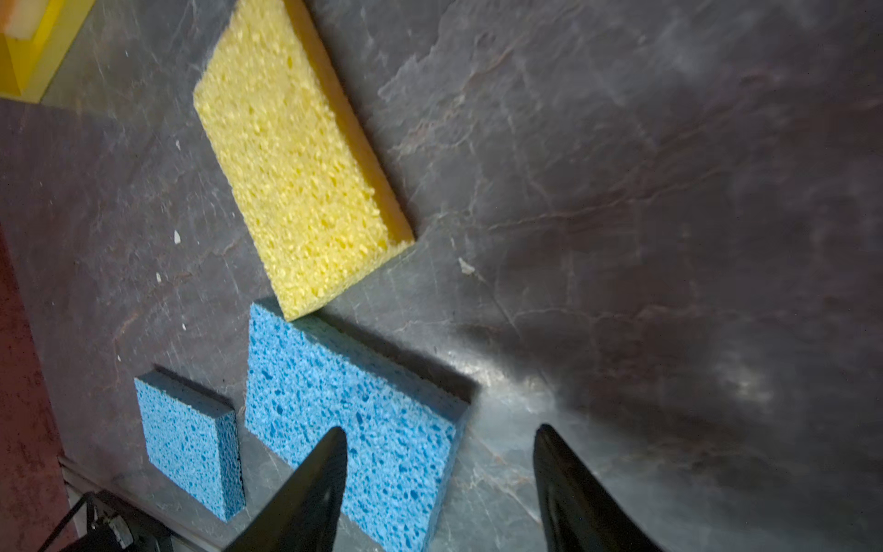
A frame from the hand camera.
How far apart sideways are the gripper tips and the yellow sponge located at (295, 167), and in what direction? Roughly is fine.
The left/right gap between the gripper fingers and the yellow sponge located at (295, 167) measures 6 cm left.
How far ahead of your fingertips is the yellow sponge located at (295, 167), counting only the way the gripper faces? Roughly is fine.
Measured along the approach axis, the fingertips are short of the yellow sponge located at (295, 167) by 7 cm.
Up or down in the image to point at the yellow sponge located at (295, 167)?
Going by the hand-eye camera, the hand must shift toward the yellow sponge located at (295, 167) up.
